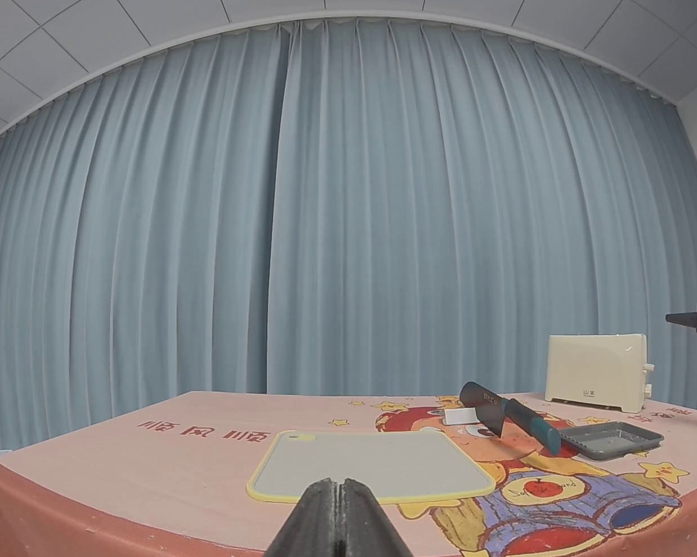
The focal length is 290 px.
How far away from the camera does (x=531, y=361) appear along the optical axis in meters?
1.21

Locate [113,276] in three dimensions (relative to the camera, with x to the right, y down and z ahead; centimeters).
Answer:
(-121.3, -6.0, 127.0)

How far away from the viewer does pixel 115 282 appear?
126.9cm

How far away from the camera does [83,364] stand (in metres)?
1.18

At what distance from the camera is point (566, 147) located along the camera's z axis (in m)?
1.42

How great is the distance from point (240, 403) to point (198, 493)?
0.40m

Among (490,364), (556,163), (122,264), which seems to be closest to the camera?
(490,364)

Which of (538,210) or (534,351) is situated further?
(538,210)

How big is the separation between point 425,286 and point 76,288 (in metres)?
1.86

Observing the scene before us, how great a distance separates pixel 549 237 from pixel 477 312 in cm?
56.3

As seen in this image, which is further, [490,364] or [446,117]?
[446,117]

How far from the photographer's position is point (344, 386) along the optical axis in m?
1.21

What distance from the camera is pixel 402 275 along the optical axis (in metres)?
1.27

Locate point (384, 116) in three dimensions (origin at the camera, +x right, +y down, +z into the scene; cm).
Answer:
(19.2, -84.1, 145.7)

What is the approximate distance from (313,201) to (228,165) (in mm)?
483

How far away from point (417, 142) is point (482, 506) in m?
1.52

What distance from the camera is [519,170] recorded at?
54.49 inches

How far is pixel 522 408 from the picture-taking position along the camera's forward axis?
0.34m

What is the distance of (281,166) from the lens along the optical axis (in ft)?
4.43

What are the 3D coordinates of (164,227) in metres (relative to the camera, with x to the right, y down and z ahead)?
(-0.919, -0.293, 1.344)

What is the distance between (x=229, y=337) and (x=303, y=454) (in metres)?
0.99

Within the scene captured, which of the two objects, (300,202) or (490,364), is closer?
(490,364)

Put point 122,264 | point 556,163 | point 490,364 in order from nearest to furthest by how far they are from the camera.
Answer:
point 490,364 < point 122,264 < point 556,163
